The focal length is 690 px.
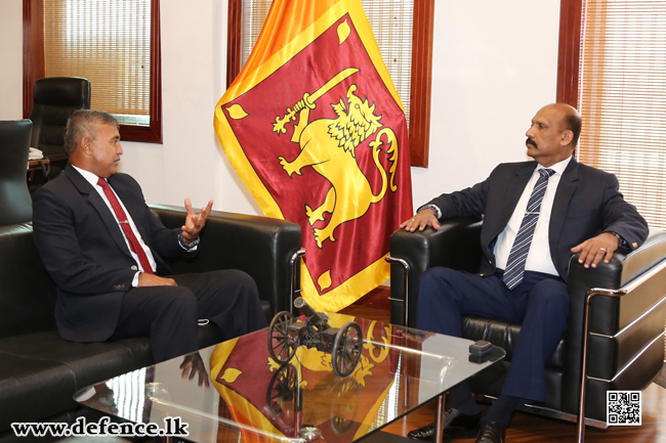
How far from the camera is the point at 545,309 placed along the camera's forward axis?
8.18ft

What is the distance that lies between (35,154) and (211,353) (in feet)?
10.3

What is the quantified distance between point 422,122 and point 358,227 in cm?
98

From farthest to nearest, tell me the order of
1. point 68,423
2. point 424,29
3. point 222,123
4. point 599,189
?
1. point 424,29
2. point 222,123
3. point 599,189
4. point 68,423

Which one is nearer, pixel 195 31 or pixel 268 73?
pixel 268 73

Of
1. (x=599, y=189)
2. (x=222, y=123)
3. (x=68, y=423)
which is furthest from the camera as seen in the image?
(x=222, y=123)

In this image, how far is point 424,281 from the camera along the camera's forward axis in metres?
2.76

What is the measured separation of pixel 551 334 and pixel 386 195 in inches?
52.7

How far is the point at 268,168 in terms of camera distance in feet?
11.5

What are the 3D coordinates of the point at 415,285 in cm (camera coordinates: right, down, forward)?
(35, 27, 290)

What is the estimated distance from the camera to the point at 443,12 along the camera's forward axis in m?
4.07

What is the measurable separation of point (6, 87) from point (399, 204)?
13.6 ft

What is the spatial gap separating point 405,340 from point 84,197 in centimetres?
131

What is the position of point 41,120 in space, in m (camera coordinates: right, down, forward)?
(-2.27, -0.79, 5.35)

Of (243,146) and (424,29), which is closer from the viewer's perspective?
(243,146)

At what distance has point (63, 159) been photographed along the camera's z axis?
5129 millimetres

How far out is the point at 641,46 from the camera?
3594 mm

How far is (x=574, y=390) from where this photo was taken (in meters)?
2.50

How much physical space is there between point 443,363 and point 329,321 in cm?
48

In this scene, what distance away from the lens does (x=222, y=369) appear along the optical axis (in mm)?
2014

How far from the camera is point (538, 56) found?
382 cm

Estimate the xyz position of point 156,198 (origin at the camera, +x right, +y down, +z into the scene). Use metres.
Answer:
(-1.38, -0.18, 5.36)
